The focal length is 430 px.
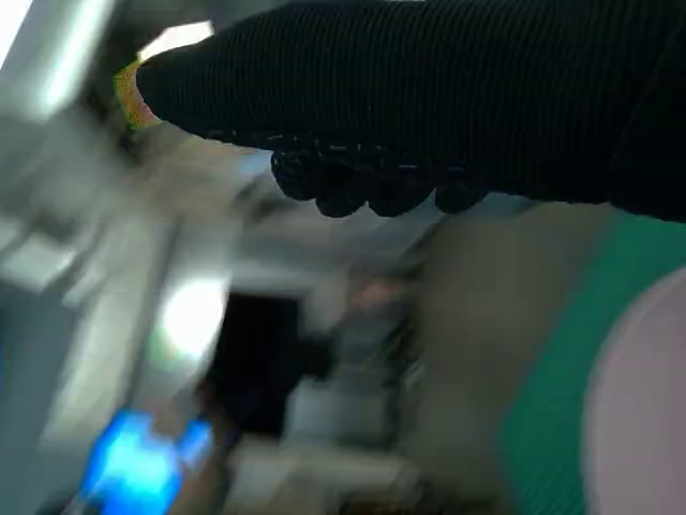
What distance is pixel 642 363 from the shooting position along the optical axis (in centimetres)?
23.5

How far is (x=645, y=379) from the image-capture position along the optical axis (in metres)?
0.236

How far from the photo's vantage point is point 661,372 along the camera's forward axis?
23.3cm

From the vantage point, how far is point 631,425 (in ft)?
0.779
